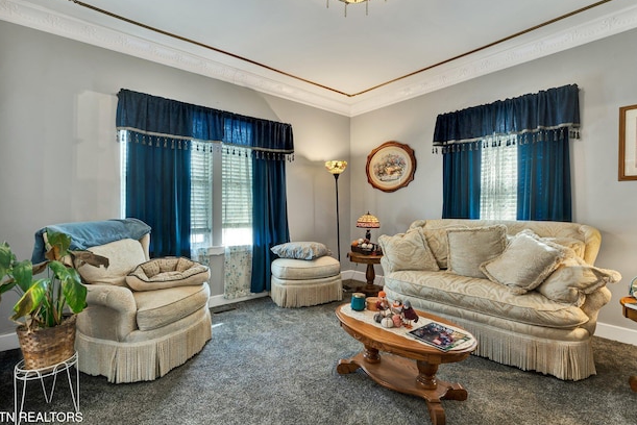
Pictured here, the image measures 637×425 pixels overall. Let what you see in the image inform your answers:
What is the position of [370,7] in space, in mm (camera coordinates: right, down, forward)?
(448, -1751, 2707)

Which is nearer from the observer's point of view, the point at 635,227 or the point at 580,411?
the point at 580,411

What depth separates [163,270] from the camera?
285cm

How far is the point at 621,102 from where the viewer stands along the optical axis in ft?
9.17

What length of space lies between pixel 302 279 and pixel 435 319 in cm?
187

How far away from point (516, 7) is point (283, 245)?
3.38 meters

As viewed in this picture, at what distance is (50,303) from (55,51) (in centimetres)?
236

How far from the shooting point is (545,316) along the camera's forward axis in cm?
217

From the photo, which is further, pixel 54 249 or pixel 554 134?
pixel 554 134

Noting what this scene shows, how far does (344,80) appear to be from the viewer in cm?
425

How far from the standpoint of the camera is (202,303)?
104 inches

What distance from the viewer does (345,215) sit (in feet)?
17.0

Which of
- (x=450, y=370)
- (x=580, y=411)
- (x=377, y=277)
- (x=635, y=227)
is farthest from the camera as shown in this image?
(x=377, y=277)

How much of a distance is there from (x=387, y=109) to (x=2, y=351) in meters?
4.98

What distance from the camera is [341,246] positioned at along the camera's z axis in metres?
5.16

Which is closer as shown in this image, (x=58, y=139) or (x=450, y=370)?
(x=450, y=370)

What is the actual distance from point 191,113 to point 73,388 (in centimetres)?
274

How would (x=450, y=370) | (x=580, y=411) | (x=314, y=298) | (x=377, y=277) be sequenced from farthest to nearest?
(x=377, y=277)
(x=314, y=298)
(x=450, y=370)
(x=580, y=411)

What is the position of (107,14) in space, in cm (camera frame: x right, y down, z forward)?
(-187, -176, 284)

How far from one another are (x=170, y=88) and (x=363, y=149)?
2.84 meters

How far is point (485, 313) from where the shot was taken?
8.15ft

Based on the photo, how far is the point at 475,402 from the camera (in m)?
1.92

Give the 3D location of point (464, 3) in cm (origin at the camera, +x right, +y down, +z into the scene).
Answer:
(122, -174, 263)
